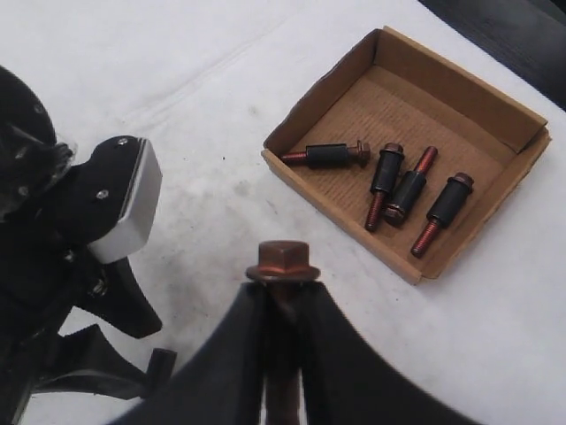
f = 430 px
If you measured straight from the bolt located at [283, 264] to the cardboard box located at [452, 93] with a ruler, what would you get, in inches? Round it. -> The Euclidean distance from the bolt located at [283, 264] to the cardboard box located at [452, 93] measures 12 in.
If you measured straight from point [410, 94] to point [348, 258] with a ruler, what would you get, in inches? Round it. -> The Euclidean distance from point [410, 94] to point [348, 258] measures 6 in.
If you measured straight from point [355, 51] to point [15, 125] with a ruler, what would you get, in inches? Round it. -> The Euclidean distance from point [355, 51] to point [15, 125] measures 11 in.
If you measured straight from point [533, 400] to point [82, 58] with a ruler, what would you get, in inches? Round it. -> The Euclidean distance from point [533, 400] to point [82, 58] measures 19 in.
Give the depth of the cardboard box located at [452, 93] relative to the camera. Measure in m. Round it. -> The distance between the lens and the cardboard box located at [452, 93] is 0.36 m.
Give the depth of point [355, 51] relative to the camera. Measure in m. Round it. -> From the viewpoint of this photo, point [355, 51] is 0.36 m away.
